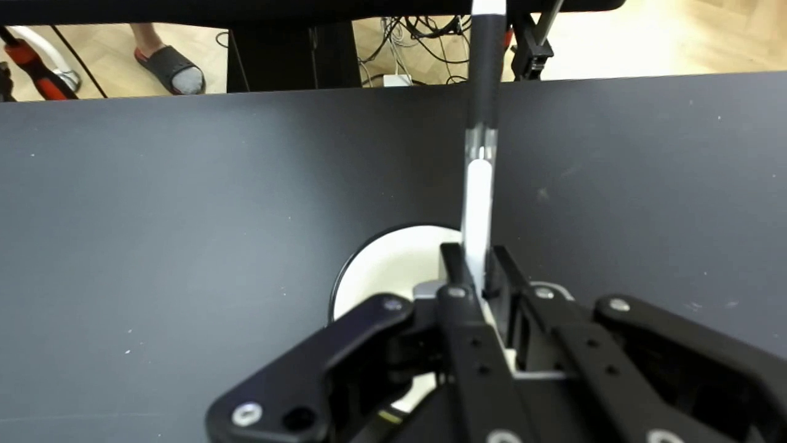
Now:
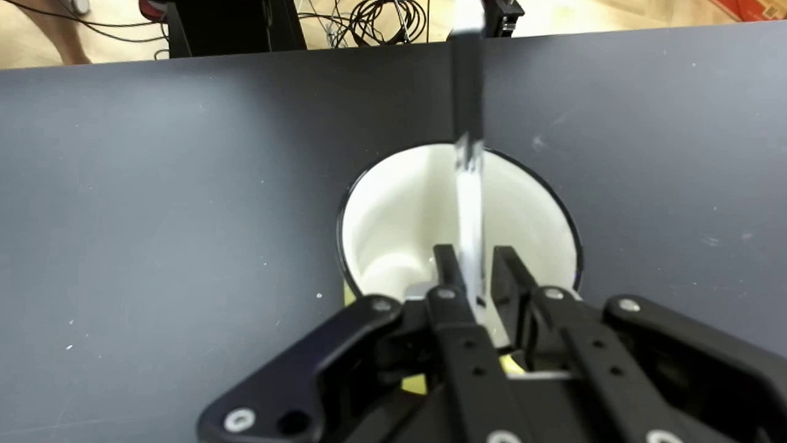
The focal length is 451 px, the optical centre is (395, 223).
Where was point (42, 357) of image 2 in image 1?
[108, 357]
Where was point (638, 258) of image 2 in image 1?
hidden
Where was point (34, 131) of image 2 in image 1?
[109, 158]
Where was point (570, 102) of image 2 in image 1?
[585, 153]
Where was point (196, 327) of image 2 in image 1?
[226, 345]
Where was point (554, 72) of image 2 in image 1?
[575, 120]
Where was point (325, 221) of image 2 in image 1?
[342, 255]
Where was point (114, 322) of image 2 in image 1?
[163, 334]
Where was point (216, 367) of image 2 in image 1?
[238, 380]
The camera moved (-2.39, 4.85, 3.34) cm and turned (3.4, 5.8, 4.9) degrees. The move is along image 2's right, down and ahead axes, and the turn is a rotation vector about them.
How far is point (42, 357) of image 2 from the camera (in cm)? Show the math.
Match in image 1: (108, 357)
Lens distortion: small
Without the rotation = (108, 357) rotated by (-3.4, -5.8, -4.9) degrees = (47, 427)
Parallax in y = 427 − 357 = 70 px
Pixels from centre = 427 − 223 = 204 px
Depth = (focal length × move down − pixels from centre × move ahead) ÷ parallax = (451 × 4.85 − 204 × 3.34) ÷ 70 = (2187.35 − 681.36) ÷ 70 = 1505.99 ÷ 70 = 21.5 cm
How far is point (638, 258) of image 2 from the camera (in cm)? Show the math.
Match in image 1: hidden, so can't triangulate
Estimated depth ≈ 28.0 cm
